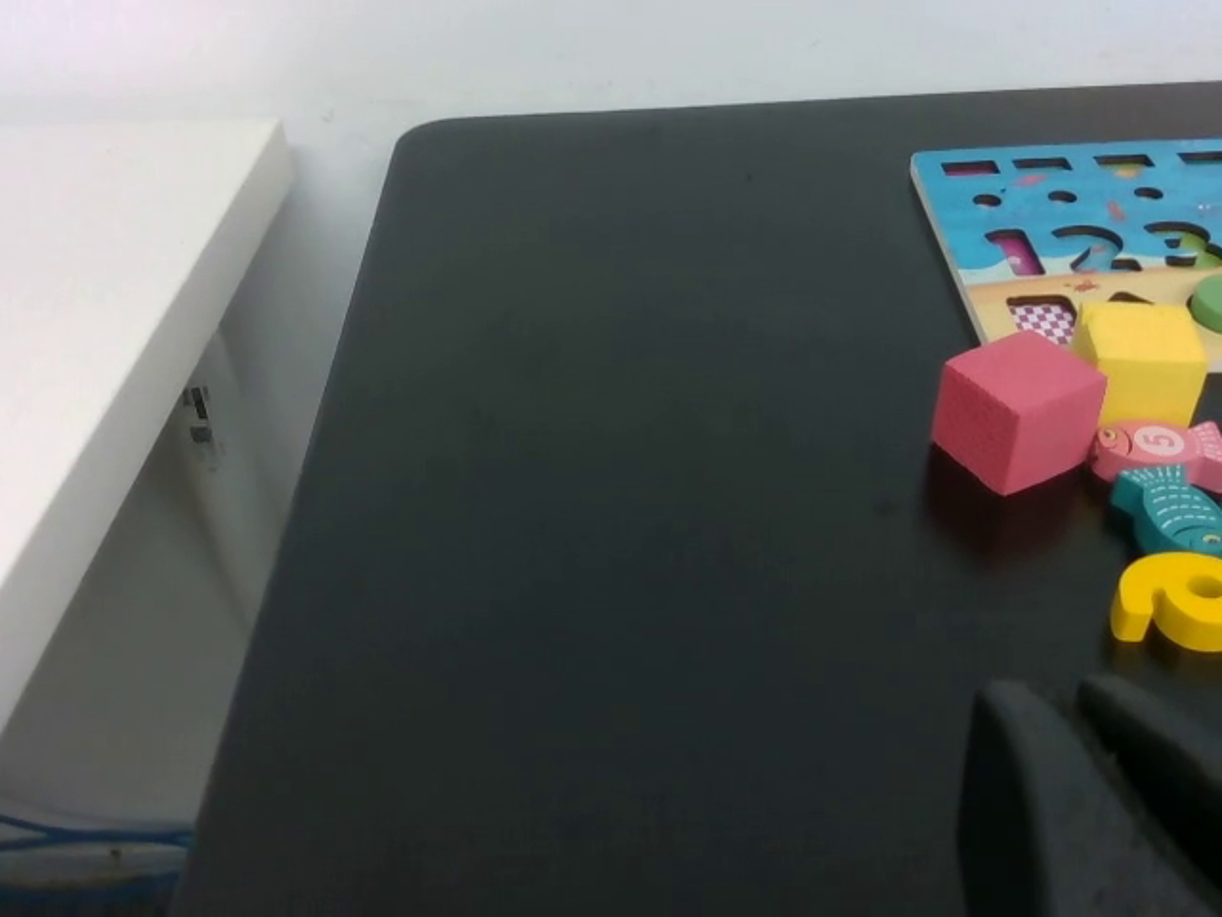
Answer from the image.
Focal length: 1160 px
<question>Width of the pink cube greater than 2.5 centimetres? (Y/N)</question>
<answer>Y</answer>
